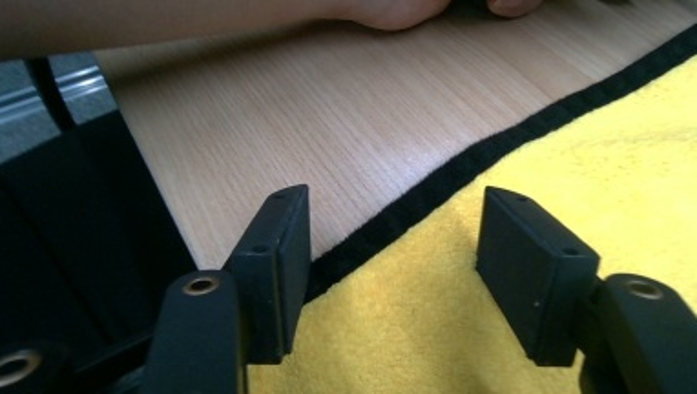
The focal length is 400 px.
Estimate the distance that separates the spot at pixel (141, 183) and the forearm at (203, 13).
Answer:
8.8 cm
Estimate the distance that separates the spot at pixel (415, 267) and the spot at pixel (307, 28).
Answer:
12.1 cm
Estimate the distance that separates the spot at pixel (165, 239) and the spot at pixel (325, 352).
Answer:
11.5 cm
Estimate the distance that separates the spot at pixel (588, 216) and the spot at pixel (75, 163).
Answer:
21.4 cm
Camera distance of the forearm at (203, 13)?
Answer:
14.0 cm
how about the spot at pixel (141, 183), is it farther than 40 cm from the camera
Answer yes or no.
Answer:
no
